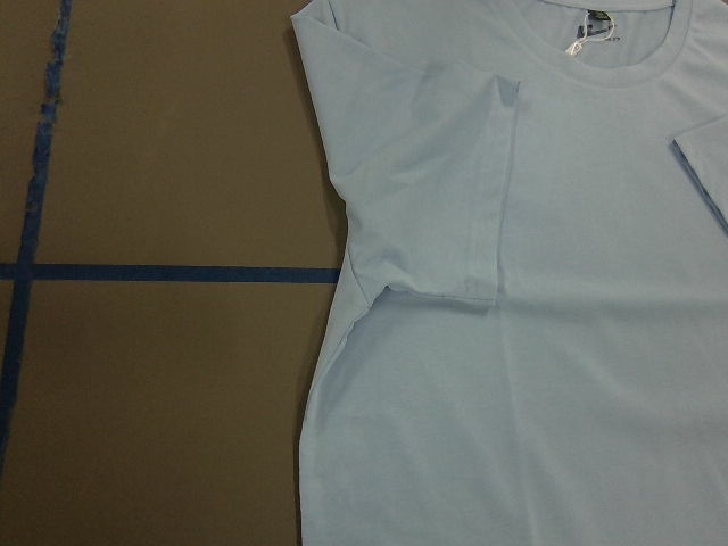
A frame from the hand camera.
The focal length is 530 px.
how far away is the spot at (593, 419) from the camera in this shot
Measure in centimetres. 34.9
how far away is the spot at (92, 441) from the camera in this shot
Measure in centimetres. 29.8
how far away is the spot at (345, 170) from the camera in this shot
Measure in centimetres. 36.6
